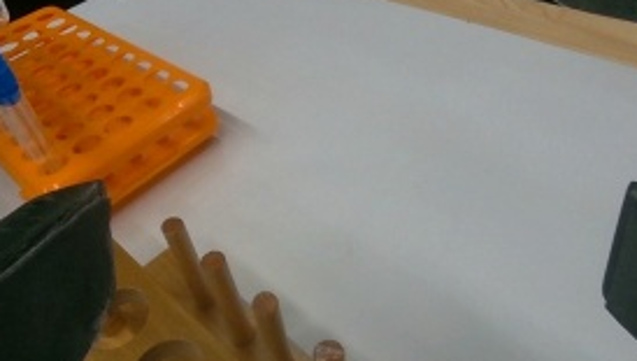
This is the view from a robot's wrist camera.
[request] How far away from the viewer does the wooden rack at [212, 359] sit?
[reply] From the lens, the wooden rack at [212, 359] is about 15.1 cm away.
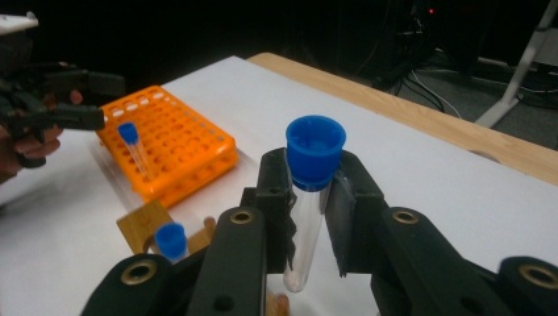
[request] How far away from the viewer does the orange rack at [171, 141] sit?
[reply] From the lens, the orange rack at [171, 141] is about 37.1 cm away.
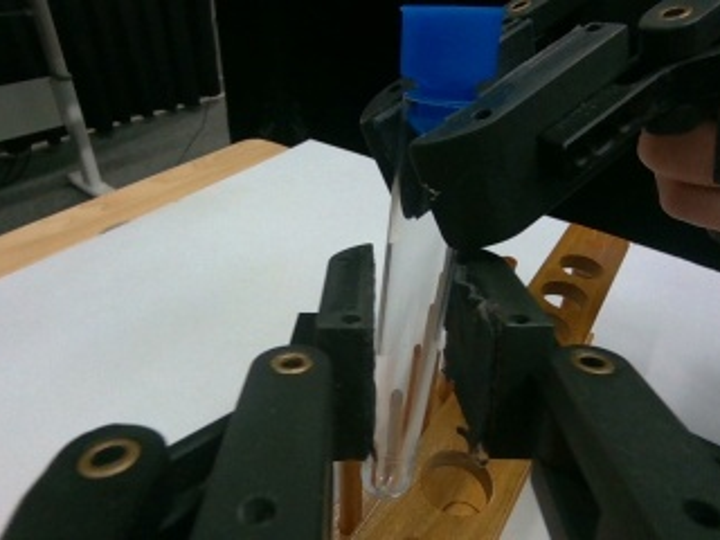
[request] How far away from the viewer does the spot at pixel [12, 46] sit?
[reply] From the lens, the spot at pixel [12, 46] is about 171.8 cm away.
